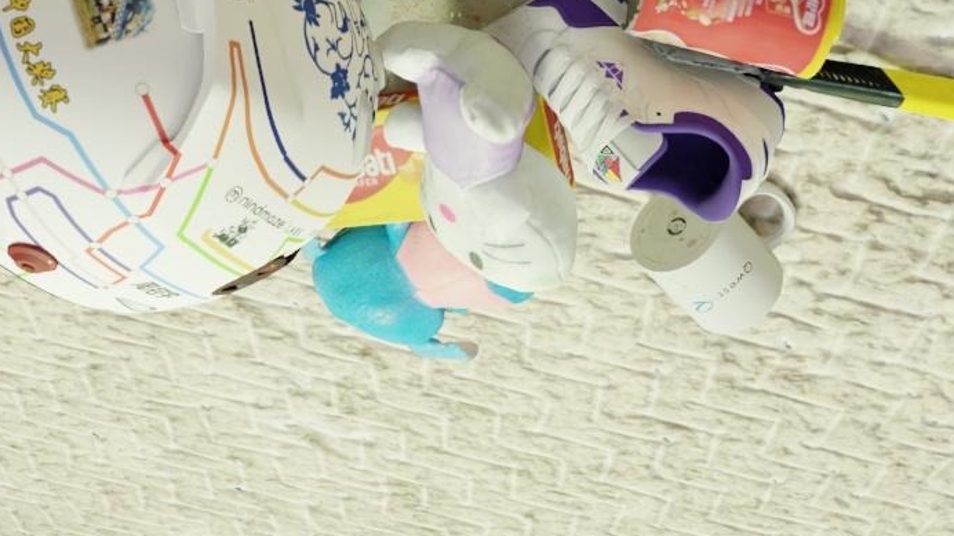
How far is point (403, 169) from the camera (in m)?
0.919
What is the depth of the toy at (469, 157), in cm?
82.3
